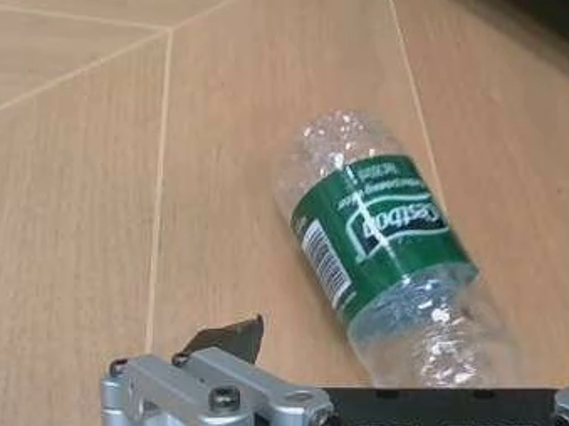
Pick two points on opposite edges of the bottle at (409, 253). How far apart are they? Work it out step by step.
Actual span ≈ 5.6 cm
Edges: (328, 296), (453, 231)
Apparent span = √((453 - 328)² + (296 - 231)²) = 141 px
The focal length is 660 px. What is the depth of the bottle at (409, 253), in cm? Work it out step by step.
Distance = focal length × actual span / apparent span = 660 × 5.6 / 141 = 26.2 cm
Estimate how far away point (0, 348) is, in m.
0.233
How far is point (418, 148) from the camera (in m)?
0.361
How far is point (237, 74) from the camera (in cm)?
35.5
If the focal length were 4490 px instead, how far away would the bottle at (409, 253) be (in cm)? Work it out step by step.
Distance = focal length × actual span / apparent span = 4490 × 5.6 / 141 = 178.3 cm
